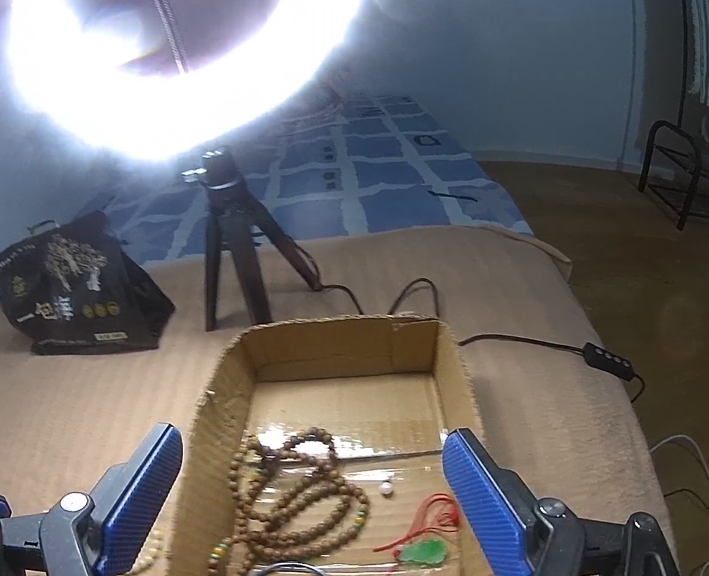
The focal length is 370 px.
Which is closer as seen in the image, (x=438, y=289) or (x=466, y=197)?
(x=438, y=289)

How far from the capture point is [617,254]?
995mm

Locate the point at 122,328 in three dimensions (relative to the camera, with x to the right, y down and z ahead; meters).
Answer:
(-0.249, 0.039, 0.342)

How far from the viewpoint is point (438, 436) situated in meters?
0.26

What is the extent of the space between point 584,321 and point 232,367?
36.1cm

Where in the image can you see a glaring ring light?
[186,22]

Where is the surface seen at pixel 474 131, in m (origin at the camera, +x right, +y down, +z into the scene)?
(0.549, -0.704, 1.498)

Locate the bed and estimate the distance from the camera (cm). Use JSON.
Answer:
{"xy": [5, 389], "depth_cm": 31.2}

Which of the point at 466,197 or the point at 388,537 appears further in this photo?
the point at 466,197

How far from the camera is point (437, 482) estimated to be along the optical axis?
9.05 inches

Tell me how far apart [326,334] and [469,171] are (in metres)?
0.53

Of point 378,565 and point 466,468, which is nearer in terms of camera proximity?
point 466,468

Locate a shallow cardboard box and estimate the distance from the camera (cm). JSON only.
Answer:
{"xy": [454, 383], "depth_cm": 25.0}

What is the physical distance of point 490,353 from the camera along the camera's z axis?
1.058 ft

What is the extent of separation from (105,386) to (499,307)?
42.9 centimetres

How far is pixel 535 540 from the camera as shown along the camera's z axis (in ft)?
0.20

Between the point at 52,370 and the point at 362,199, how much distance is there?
20.67 inches

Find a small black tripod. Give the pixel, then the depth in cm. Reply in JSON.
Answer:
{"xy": [245, 260], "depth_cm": 28.3}

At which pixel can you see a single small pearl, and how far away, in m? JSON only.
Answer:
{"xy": [386, 490], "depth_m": 0.228}

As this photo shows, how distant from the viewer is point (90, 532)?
0.05 m

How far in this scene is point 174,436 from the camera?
0.10 m

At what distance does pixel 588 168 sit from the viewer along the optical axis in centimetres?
153.6

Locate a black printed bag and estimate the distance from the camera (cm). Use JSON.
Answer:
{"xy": [71, 287], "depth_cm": 32.7}
